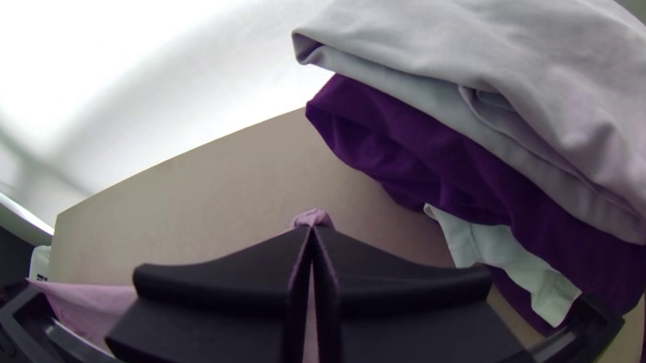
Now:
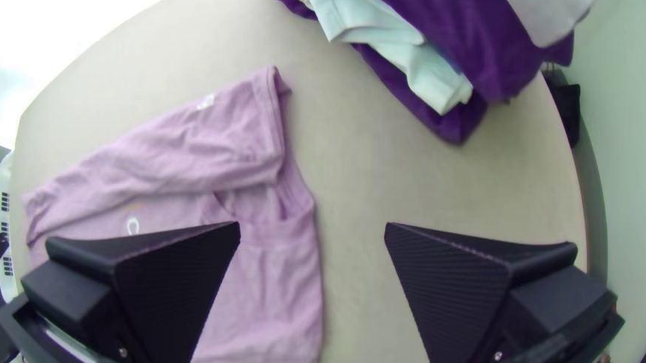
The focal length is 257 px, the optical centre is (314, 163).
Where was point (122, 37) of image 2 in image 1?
[168, 186]
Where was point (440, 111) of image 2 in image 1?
[555, 325]
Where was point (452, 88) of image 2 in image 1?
[569, 302]
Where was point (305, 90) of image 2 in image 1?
hidden
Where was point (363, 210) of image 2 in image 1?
out of view
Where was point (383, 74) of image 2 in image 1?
[506, 291]
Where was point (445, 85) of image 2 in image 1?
[564, 301]
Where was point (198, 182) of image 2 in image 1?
out of view
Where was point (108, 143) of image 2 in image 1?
hidden
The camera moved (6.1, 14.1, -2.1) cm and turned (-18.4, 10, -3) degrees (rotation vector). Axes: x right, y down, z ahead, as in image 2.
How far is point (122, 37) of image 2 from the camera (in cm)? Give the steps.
In image 1: (168, 186)
Lens distortion: too large to triangulate
Depth by eye ~ 31.3 cm
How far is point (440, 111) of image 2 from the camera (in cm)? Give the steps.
In image 1: (555, 325)
Lens distortion: too large to triangulate
Depth by eye ~ 19.0 cm
